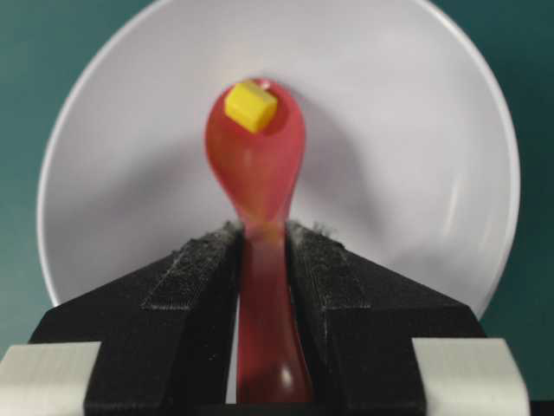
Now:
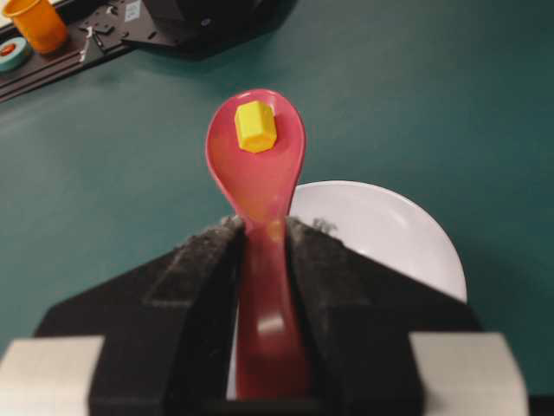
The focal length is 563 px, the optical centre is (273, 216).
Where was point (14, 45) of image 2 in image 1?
out of view
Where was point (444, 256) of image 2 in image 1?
[482, 111]
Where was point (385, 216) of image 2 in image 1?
[379, 28]
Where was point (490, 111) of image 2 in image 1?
out of view
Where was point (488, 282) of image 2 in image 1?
[524, 125]
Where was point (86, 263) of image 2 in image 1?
out of view
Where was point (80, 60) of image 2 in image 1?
out of view
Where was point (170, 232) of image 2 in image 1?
[47, 42]
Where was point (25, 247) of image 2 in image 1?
out of view
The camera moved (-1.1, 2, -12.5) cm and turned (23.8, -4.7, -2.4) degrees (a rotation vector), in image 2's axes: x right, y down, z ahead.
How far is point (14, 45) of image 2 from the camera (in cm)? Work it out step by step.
Same point in image 1: out of view, so can't triangulate
Estimated depth ≈ 72.7 cm
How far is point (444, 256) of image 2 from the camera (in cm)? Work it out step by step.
Same point in image 1: (482, 111)
Lens distortion: small
Without the rotation = (482, 111) rotated by (-23.8, 4.7, 2.4) degrees = (539, 359)
Disparity in y = 359 - 256 = 103 px
Pixels from centre = 359 - 216 = 143 px
Depth = (focal length · move down - pixels from centre · move ahead) / disparity = (563 · 2 - 143 · (-12.5)) / 103 = (1126 - (-1787.5)) / 103 = 2913.5 / 103 = 28.3 cm
